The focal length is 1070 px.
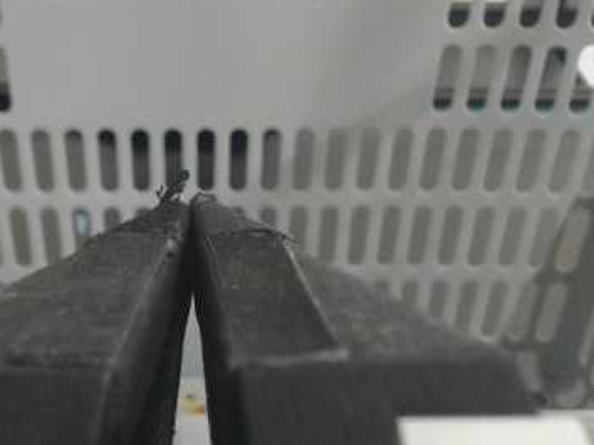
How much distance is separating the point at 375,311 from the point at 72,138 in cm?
42.5

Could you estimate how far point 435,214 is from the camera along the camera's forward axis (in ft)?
1.782

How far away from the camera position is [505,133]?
533mm

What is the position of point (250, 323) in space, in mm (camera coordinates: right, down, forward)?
(-4, 10, 103)

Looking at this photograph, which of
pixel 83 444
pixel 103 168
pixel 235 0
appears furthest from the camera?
pixel 103 168

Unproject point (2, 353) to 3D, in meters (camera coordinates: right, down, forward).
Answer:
(-0.025, 0.011, 0.089)

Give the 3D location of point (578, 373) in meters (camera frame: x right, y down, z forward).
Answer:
(0.143, 0.077, 0.563)

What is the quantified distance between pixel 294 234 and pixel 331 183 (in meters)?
0.032

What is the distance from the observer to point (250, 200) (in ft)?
1.736

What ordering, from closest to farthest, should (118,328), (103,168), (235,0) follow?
(118,328) → (235,0) → (103,168)

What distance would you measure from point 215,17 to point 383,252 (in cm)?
15.9

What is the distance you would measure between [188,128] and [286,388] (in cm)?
42.4

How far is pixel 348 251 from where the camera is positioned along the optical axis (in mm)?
553

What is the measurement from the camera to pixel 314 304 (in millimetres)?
108

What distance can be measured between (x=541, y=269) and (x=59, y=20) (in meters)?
0.274

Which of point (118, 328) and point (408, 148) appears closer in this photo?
point (118, 328)

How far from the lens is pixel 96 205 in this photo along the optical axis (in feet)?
1.706

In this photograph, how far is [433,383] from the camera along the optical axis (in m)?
0.083

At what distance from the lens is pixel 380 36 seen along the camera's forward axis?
0.483 meters

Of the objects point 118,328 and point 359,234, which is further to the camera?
point 359,234

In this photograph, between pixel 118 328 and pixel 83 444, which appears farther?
pixel 118 328

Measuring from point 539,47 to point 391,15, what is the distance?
74mm

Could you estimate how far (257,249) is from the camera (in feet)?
0.427
